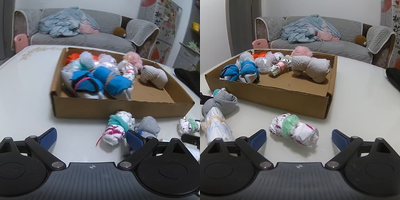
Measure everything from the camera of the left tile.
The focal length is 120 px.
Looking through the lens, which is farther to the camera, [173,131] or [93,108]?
[173,131]

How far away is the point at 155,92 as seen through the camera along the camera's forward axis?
305 mm

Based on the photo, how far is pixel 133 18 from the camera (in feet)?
4.710

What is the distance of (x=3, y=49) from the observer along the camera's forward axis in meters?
1.307

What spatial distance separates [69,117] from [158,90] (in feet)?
0.876

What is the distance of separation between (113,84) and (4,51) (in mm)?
2162

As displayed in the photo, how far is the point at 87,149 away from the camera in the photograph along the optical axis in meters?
0.150

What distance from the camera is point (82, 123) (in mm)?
183

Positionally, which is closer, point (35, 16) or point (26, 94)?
point (26, 94)

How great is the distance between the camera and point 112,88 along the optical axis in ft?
0.716

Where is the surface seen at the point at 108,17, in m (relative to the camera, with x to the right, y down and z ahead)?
(0.148, -1.243, 1.398)

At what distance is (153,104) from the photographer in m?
0.190

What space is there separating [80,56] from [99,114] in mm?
141

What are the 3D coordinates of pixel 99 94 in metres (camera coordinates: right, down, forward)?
(-0.001, -0.009, 0.189)

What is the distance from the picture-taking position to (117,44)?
45.56 inches

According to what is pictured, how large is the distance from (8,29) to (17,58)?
5.687 ft

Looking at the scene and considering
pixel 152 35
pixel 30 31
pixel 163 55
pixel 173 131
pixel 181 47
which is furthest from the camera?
pixel 163 55

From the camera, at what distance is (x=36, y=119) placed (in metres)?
0.168

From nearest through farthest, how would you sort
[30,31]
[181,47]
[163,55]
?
[30,31] → [181,47] → [163,55]

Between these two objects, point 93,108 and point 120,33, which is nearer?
point 93,108

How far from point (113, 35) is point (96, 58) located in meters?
1.386

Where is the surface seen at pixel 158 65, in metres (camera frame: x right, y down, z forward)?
(0.213, -0.126, 0.366)

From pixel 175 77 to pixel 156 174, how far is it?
1.987 feet
